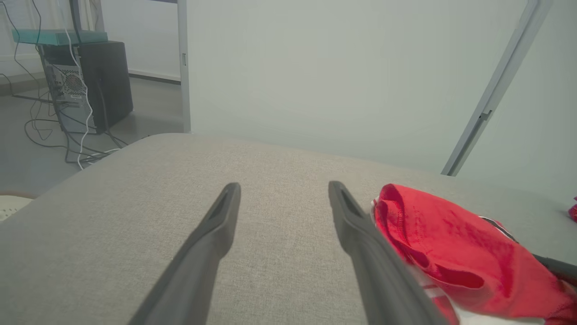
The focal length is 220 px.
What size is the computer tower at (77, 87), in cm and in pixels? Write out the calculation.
True size ≈ 43.4 cm
Opposite edges: (50, 92), (129, 80)
Size in pixels = √((129 - 50)² + (92 - 80)²) = 80 px
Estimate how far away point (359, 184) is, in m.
0.383
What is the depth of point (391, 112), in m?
0.728
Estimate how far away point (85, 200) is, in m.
0.266
